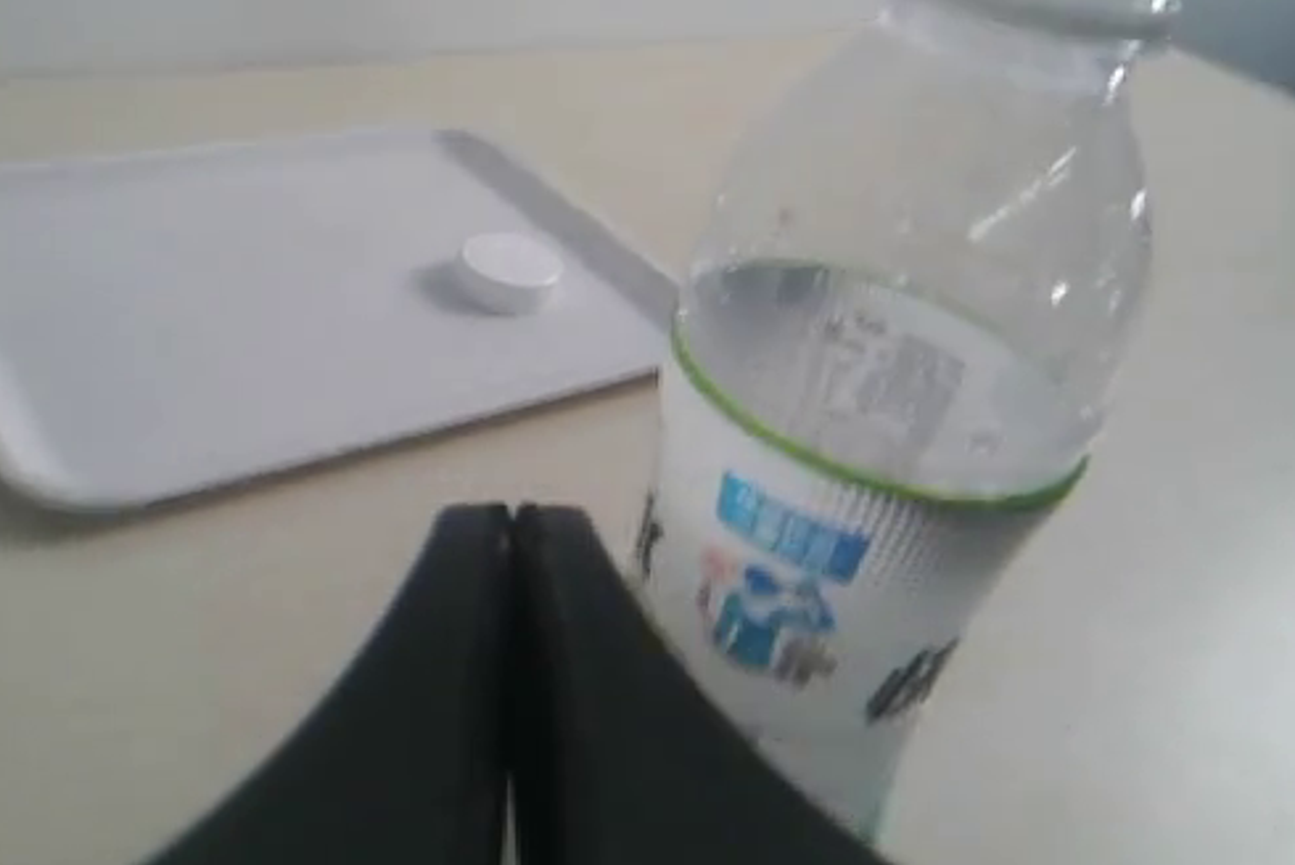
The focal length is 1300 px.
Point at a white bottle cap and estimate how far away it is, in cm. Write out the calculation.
Position in the image: (506, 268)
Opposite edges: (455, 273), (561, 273)
Size in the image = 561 − 455 = 106 px
True size ≈ 4.2 cm
Distance = focal length × true size ÷ size in the image = 1300 × 4.2 ÷ 106 = 51.5 cm
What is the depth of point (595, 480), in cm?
42.0
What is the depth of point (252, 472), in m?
0.392
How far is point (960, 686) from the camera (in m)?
0.361
